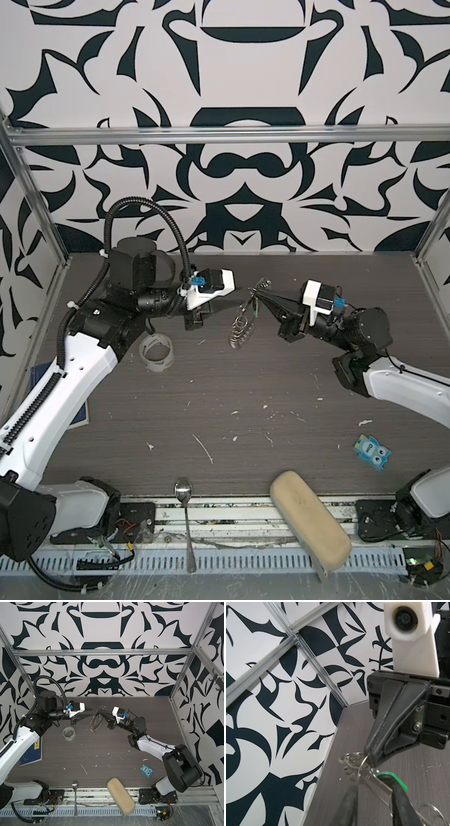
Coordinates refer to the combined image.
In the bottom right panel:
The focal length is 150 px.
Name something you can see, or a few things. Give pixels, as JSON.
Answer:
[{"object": "green key", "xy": [399, 781]}]

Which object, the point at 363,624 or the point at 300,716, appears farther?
the point at 300,716

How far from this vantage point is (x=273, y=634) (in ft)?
2.282

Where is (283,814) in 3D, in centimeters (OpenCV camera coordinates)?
(-17.0, 31.1, 58.4)

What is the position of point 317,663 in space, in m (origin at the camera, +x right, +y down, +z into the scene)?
(-0.097, -0.244, 0.831)

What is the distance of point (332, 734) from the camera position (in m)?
0.844

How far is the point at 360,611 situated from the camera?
0.601 meters

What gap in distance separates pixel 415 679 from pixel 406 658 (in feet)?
0.077

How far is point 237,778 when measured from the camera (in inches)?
20.42

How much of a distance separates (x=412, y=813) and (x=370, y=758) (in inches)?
2.04

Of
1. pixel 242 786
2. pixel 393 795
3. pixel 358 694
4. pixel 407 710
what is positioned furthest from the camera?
pixel 358 694

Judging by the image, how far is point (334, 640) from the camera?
727 millimetres

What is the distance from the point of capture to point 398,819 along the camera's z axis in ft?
0.233

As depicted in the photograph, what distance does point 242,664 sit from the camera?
23.04 inches

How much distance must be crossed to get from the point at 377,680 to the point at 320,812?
0.543 m

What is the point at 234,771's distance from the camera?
0.517m

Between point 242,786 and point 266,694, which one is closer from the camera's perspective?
point 242,786

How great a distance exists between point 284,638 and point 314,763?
1.718 ft
